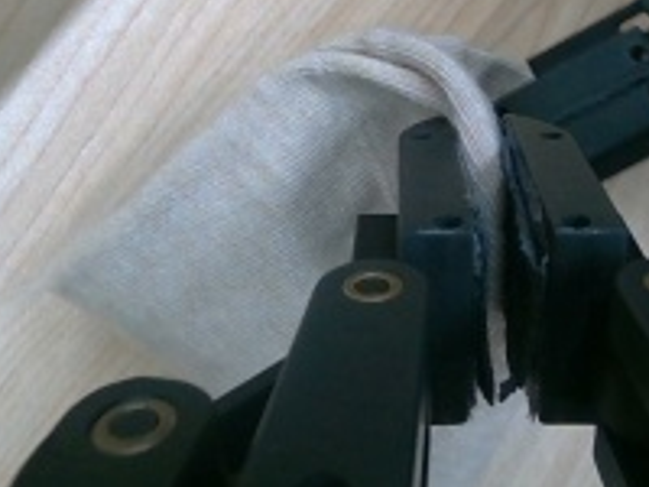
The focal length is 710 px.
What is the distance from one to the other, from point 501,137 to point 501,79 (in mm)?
21

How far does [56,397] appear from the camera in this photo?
14.3 centimetres

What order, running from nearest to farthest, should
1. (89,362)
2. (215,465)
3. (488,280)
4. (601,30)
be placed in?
(215,465)
(488,280)
(601,30)
(89,362)

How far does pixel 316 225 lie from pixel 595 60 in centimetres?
5.8

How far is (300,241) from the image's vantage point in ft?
0.42

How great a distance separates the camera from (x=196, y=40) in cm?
14.9

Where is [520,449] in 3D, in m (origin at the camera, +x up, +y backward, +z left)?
(-0.046, -0.156, -0.044)

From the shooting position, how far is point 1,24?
14.4 centimetres

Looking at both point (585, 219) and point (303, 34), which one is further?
point (303, 34)

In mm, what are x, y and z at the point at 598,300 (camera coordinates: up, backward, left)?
(-7, -79, -32)

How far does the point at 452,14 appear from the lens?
6.17 inches

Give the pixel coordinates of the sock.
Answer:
(264, 202)

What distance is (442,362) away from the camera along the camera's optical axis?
0.280ft

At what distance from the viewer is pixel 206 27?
149 millimetres

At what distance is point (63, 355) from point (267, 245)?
4.8cm

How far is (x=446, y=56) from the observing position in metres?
0.11

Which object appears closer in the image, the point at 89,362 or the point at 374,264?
the point at 374,264

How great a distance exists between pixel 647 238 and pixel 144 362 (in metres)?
0.12
